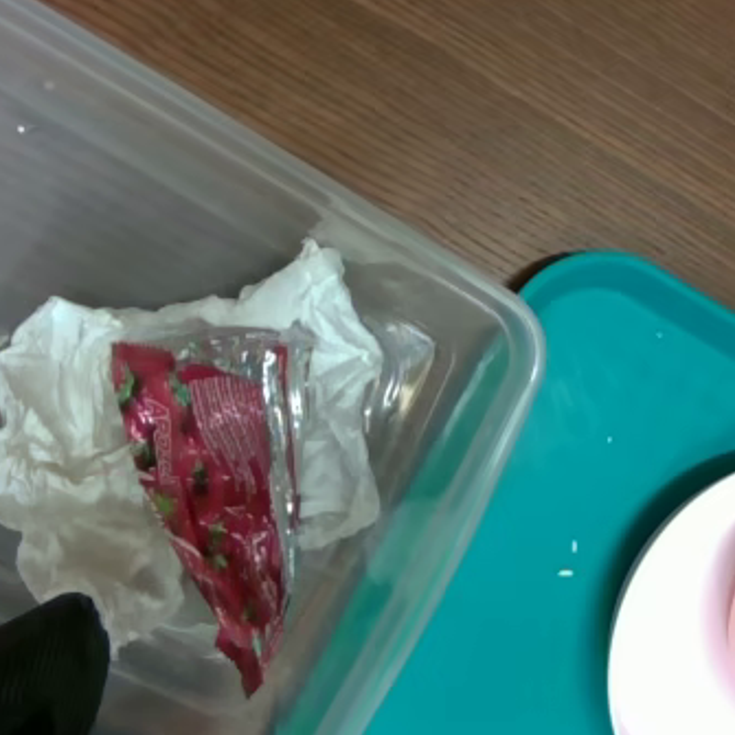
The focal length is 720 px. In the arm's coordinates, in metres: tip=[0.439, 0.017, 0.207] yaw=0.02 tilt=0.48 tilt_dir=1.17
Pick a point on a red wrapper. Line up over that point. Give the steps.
Red wrapper: pixel (209, 391)
Going straight down, the gripper lands at: (348, 460)
Gap right in the picture ≈ -0.047 m
Gap up in the picture ≈ 0.026 m
Picture right, in the arm's axes = (cos(yaw), sin(yaw)) = (cos(0.02), sin(0.02)) = (1.000, 0.020)
Picture up, in the arm's axes = (-sin(yaw), cos(yaw)) = (-0.020, 1.000)
Move = gap right × picture right + gap up × picture up = -0.047 × (1.000, 0.020) + 0.026 × (-0.020, 1.000) = (-0.048, 0.025) m
New position = tip + move = (0.439, 0.017) + (-0.048, 0.025) = (0.391, 0.042) m
Distance to move = √((-0.048)² + 0.025²) = 0.054 m
Lined up already (within 0.02 m)? 0.054 ≥ 0.02, so no
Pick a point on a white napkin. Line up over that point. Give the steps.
White napkin: pixel (53, 479)
Going straight down, the gripper lands at: (348, 460)
Gap right in the picture ≈ -0.102 m
Gap up in the picture ≈ -0.006 m
Picture right, in the arm's axes = (cos(yaw), sin(yaw)) = (cos(0.02), sin(0.02)) = (1.000, 0.020)
Picture up, in the arm's axes = (-sin(yaw), cos(yaw)) = (-0.020, 1.000)
Move = gap right × picture right + gap up × picture up = -0.102 × (1.000, 0.020) + (-0.006) × (-0.020, 1.000) = (-0.102, -0.008) m
New position = tip + move = (0.439, 0.017) + (-0.102, -0.008) = (0.337, 0.009) m
Distance to move = √((-0.102)² + (-0.008)²) = 0.102 m
Lined up already (within 0.02 m)? 0.102 ≥ 0.02, so no
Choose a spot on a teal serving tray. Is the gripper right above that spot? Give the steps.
Teal serving tray: pixel (681, 398)
Going straight down, the gripper lands at: (348, 460)
Gap right in the picture ≈ 0.154 m
Gap up in the picture ≈ 0.022 m
Picture right, in the arm's axes = (cos(yaw), sin(yaw)) = (cos(0.02), sin(0.02)) = (1.000, 0.020)
Picture up, in the arm's axes = (-sin(yaw), cos(yaw)) = (-0.020, 1.000)
Move = gap right × picture right + gap up × picture up = 0.154 × (1.000, 0.020) + 0.022 × (-0.020, 1.000) = (0.154, 0.025) m
New position = tip + move = (0.439, 0.017) + (0.154, 0.025) = (0.593, 0.042) m
Distance to move = √(0.154² + 0.025²) = 0.156 m
Lined up (within 0.02 m)? 0.156 ≥ 0.02, so no
